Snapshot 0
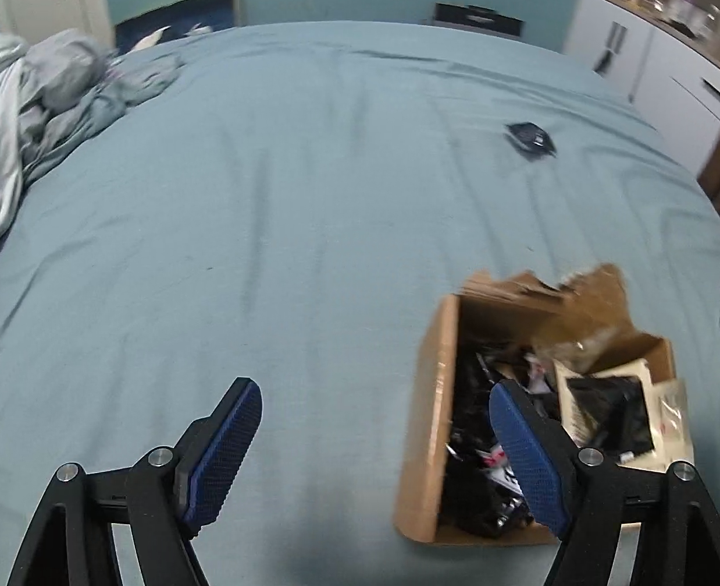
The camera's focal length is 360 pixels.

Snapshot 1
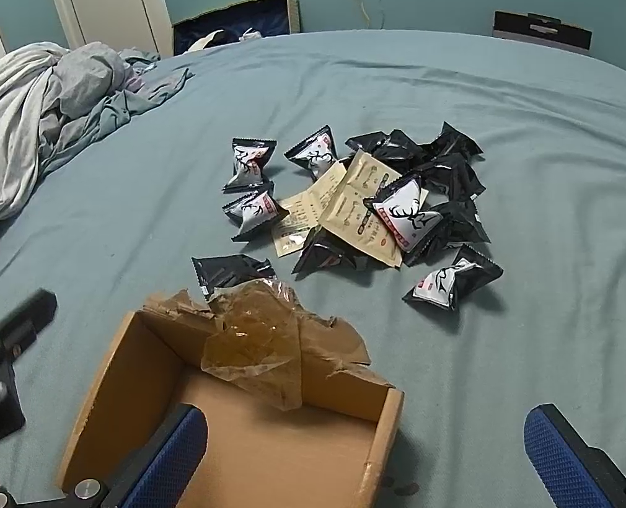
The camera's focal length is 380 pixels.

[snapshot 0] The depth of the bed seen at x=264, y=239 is 30.5 centimeters.
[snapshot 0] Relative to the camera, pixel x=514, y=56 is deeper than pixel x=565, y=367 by 43.4 centimeters.
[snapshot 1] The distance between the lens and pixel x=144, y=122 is 65.3 centimeters.
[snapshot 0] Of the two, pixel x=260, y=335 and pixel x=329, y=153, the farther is pixel x=329, y=153.
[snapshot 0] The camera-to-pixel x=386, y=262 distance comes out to 29.7 centimeters.
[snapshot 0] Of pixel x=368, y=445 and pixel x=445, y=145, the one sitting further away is pixel x=445, y=145.
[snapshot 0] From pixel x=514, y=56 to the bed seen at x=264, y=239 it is 72.4 centimeters.
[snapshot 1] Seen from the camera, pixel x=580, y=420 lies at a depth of 19.3 centimeters.
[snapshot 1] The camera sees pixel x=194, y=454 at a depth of 10.0 centimeters.
